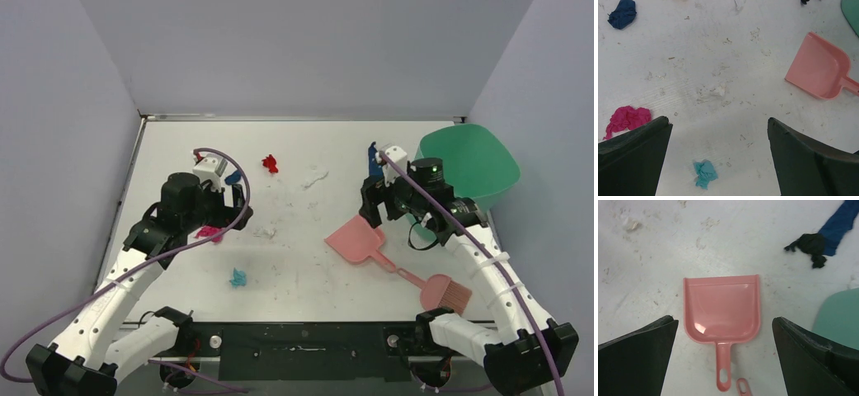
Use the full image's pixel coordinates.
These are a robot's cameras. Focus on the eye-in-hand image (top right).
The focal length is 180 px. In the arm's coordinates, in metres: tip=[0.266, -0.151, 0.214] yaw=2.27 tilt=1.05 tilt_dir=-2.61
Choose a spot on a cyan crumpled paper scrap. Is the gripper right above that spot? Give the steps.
Cyan crumpled paper scrap: at (705, 173)
Where the gripper would land: (693, 122)
Error right in the picture ≈ 0.023 m
Error up in the picture ≈ -0.092 m
Picture right, in the arm's axes = (cos(yaw), sin(yaw)) = (cos(2.27), sin(2.27)) = (-0.644, 0.765)
Picture up, in the arm's axes = (-sin(yaw), cos(yaw)) = (-0.765, -0.644)
Move = error right × picture right + error up × picture up = 0.023 × (-0.644, 0.765) + (-0.092) × (-0.765, -0.644) = (0.056, 0.077) m
Goal = tip + move = (0.266, -0.151) + (0.056, 0.077) = (0.322, -0.074) m
Distance to move = √(0.056² + 0.077²) = 0.095 m
Lined up (within 0.02 m)? 0.095 ≥ 0.02, so no
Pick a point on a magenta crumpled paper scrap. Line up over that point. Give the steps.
Magenta crumpled paper scrap: at (627, 118)
Where the gripper would land: (693, 122)
Error right in the picture ≈ -0.116 m
Error up in the picture ≈ 0.006 m
Picture right, in the arm's axes = (cos(yaw), sin(yaw)) = (cos(2.27), sin(2.27)) = (-0.644, 0.765)
Picture up, in the arm's axes = (-sin(yaw), cos(yaw)) = (-0.765, -0.644)
Move = error right × picture right + error up × picture up = -0.116 × (-0.644, 0.765) + 0.006 × (-0.765, -0.644) = (0.070, -0.093) m
Goal = tip + move = (0.266, -0.151) + (0.070, -0.093) = (0.336, -0.244) m
Distance to move = √(0.070² + (-0.093)²) = 0.116 m
Already lined up (within 0.02 m)? 0.116 ≥ 0.02, so no
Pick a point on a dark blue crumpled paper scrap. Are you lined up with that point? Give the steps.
Dark blue crumpled paper scrap: at (622, 14)
Where the gripper would land: (693, 122)
Error right in the picture ≈ -0.136 m
Error up in the picture ≈ 0.194 m
Picture right, in the arm's axes = (cos(yaw), sin(yaw)) = (cos(2.27), sin(2.27)) = (-0.644, 0.765)
Picture up, in the arm's axes = (-sin(yaw), cos(yaw)) = (-0.765, -0.644)
Move = error right × picture right + error up × picture up = -0.136 × (-0.644, 0.765) + 0.194 × (-0.765, -0.644) = (-0.061, -0.229) m
Goal = tip + move = (0.266, -0.151) + (-0.061, -0.229) = (0.205, -0.380) m
Distance to move = √((-0.061)² + (-0.229)²) = 0.237 m
Lined up (within 0.02 m)? 0.237 ≥ 0.02, so no
